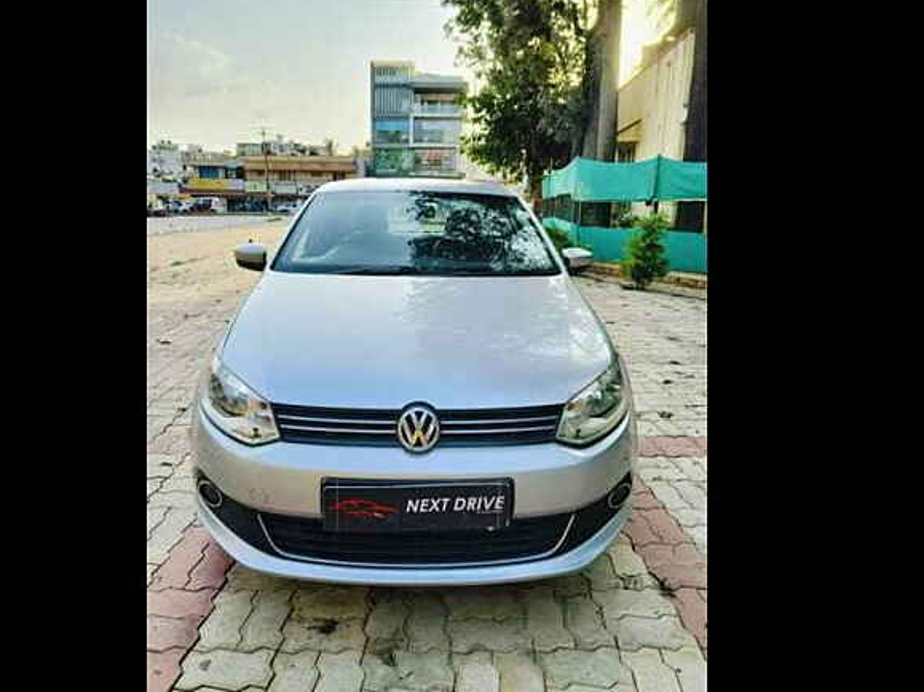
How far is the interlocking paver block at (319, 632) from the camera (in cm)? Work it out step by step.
Endpoints: (282, 632), (368, 636)
Actual size ≈ 27.4 cm
Size in pixels = √((368 - 282)² + (636 - 632)²) = 86 px
Focal length ≈ 600 px
Distance = focal length · actual size / size in pixels = 600 · 27.4 / 86 = 191.2 cm
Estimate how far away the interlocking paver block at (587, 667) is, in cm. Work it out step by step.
Endpoints: (543, 669), (627, 669)
Actual size ≈ 25.6 cm
Size in pixels = 627 - 543 = 84 px
Distance = focal length · actual size / size in pixels = 600 · 25.6 / 84 = 182.9 cm
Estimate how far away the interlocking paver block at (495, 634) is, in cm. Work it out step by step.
Endpoints: (452, 637), (526, 635)
Actual size ≈ 24.0 cm
Size in pixels = √((526 - 452)² + (637 - 635)²) = 74 px
Distance = focal length · actual size / size in pixels = 600 · 24.0 / 74 = 194.6 cm
